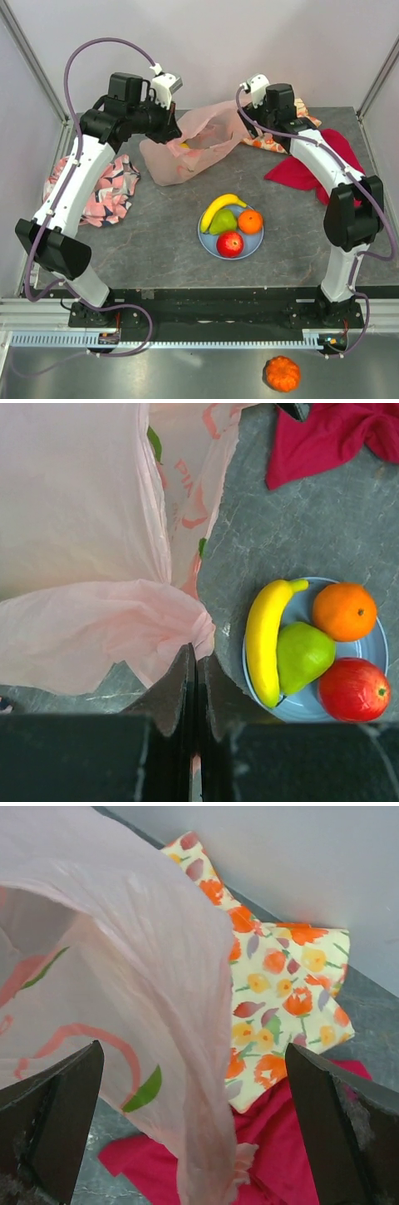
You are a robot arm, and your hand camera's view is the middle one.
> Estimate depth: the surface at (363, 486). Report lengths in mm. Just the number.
521
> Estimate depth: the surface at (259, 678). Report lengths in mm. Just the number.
415
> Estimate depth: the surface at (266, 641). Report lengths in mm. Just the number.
406
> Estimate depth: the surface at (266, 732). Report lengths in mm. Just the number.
33
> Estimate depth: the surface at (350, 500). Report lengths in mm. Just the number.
515
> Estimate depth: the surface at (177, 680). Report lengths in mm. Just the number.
101
